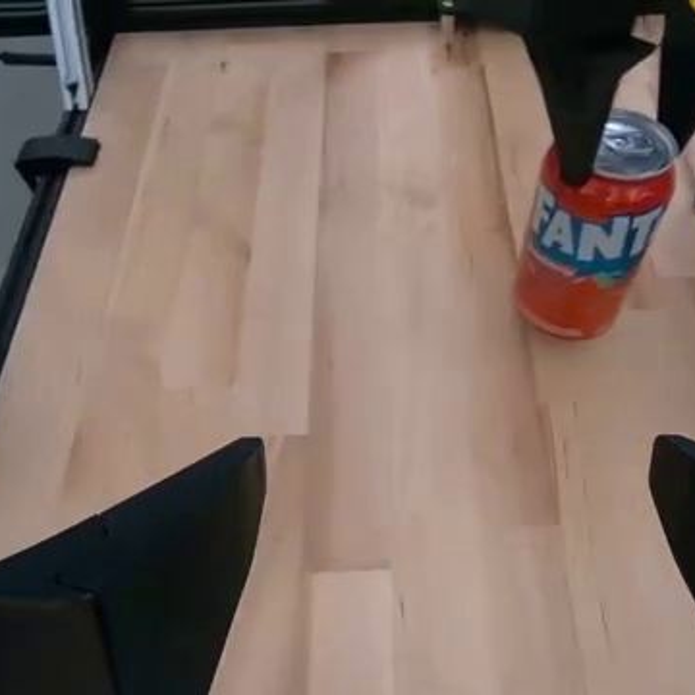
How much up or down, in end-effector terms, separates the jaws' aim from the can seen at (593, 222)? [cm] up by 0.8
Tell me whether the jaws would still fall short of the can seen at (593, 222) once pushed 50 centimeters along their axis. no
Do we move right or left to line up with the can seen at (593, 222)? right
